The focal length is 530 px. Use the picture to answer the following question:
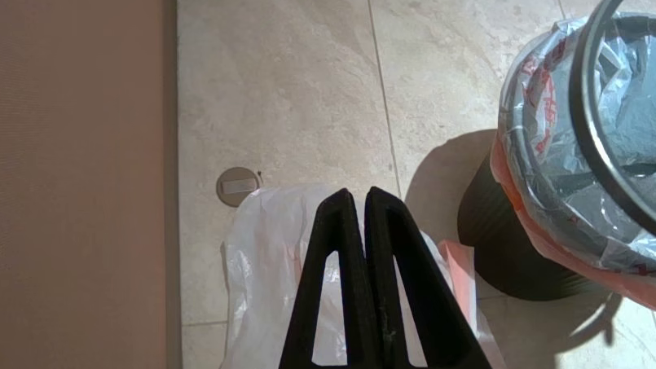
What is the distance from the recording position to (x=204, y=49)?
83.9 centimetres

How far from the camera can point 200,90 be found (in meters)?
0.803

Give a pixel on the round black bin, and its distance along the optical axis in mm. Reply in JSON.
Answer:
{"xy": [507, 253], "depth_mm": 608}

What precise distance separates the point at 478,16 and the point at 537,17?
0.329ft

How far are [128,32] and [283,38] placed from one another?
31.8cm

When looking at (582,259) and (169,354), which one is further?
(169,354)

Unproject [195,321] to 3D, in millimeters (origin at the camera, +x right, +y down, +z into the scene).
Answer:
(-165, 169, 641)

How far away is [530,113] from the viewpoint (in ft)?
1.511

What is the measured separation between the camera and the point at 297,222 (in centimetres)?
66.4

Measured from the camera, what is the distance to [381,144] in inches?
31.01

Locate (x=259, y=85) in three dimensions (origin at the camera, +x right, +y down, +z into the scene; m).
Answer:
(-0.105, -0.148, 0.817)

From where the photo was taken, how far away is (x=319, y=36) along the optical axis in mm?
872

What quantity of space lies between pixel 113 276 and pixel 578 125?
1.276 ft

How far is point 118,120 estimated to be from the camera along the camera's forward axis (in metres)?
0.516

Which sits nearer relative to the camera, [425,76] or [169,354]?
[169,354]

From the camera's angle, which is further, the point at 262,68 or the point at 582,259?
the point at 262,68

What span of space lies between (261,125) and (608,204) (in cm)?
48.6

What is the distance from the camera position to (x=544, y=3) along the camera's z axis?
93.7 cm
